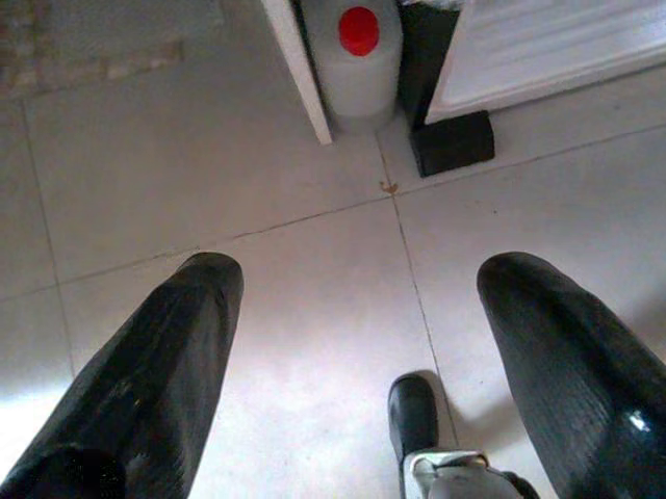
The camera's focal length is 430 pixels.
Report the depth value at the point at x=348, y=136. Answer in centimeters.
64.8 centimeters.
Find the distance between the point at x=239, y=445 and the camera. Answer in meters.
0.624 meters.
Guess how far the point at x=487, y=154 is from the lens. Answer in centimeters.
60.8 centimeters.
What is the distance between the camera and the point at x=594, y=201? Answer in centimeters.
61.4 centimeters.
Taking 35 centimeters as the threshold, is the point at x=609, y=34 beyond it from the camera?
Yes.
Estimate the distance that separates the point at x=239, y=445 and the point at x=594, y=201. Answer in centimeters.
63.4 centimeters.
